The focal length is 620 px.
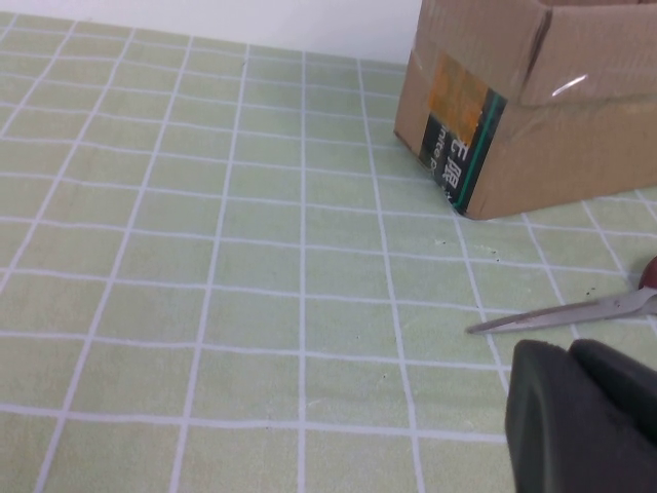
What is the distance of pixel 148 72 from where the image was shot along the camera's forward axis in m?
0.48

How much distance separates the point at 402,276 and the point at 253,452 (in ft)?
0.44

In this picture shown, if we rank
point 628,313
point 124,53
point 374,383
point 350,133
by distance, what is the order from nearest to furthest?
point 374,383 < point 628,313 < point 350,133 < point 124,53

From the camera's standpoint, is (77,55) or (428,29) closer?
(428,29)

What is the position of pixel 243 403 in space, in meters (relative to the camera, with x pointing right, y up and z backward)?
(-0.035, -0.064, -0.267)

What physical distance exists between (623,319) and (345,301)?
151 mm

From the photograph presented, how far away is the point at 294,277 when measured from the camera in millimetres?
331

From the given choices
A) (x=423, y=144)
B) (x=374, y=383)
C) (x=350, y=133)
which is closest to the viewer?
(x=374, y=383)

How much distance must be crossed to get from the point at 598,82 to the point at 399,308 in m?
0.17

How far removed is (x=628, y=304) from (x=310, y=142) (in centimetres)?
22.8

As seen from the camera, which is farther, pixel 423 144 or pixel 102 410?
pixel 423 144

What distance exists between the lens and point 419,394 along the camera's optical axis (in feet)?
0.93

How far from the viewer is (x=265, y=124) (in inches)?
17.63

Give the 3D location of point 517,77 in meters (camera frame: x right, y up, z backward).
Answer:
(0.102, 0.093, -0.328)

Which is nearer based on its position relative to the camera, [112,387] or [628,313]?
[112,387]

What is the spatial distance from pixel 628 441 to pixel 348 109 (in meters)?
0.43

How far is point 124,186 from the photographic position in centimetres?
37.2

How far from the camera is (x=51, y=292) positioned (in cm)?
30.2

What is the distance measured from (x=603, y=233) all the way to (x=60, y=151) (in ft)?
1.13

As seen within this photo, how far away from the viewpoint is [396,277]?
341 millimetres

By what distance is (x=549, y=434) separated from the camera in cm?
7.9

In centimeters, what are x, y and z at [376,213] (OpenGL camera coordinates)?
(3.2, 2.6, -38.4)

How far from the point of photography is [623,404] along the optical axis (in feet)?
0.29
